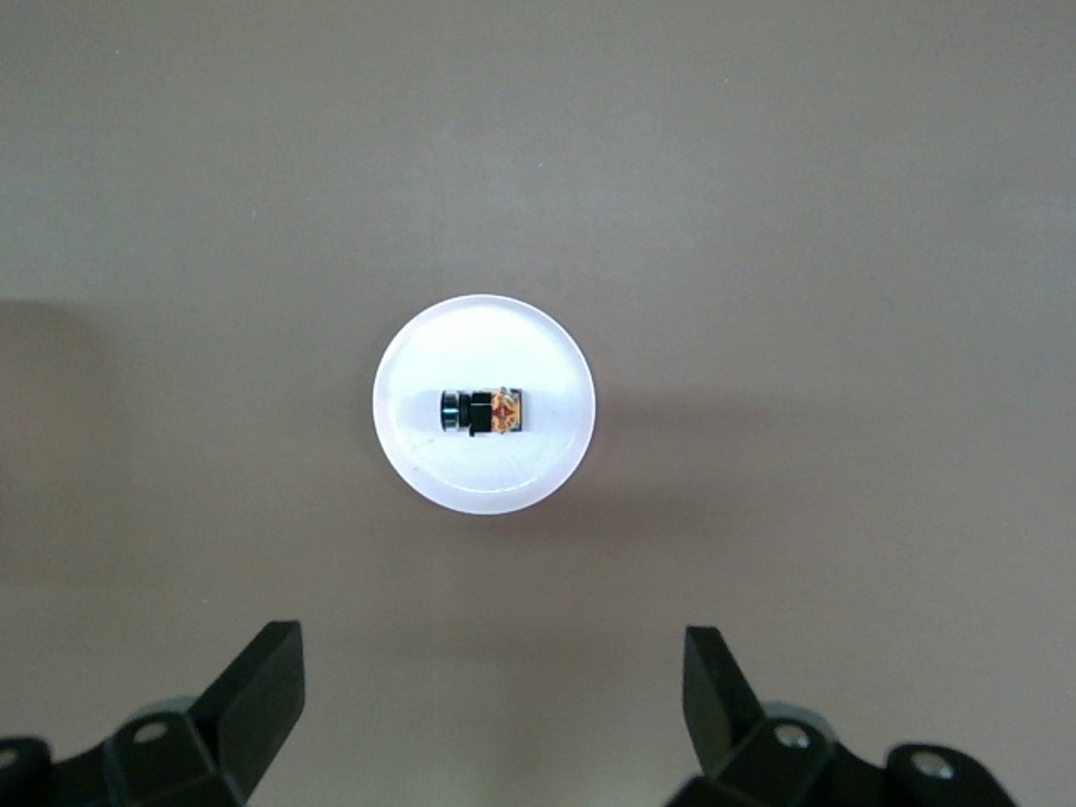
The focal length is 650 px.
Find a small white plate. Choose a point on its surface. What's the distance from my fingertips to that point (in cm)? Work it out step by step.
Where the fingertips would meet: pixel (499, 643), depth ~ 16.4 cm
Small white plate: pixel (479, 340), depth ~ 54.0 cm
Forward = object depth - fingertip depth = 54.0 - 16.4 = 37.6 cm
Right of the fingertips ~ -4.1 cm
Down from the fingertips ~ -11.4 cm
Distance = sqrt(forward**2 + right**2 + down**2) = sqrt(37.6**2 + (-4.1)**2 + (-11.4)**2) = 39.5 cm
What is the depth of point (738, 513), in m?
0.566
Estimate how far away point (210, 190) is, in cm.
53.2
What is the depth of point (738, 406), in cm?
55.2
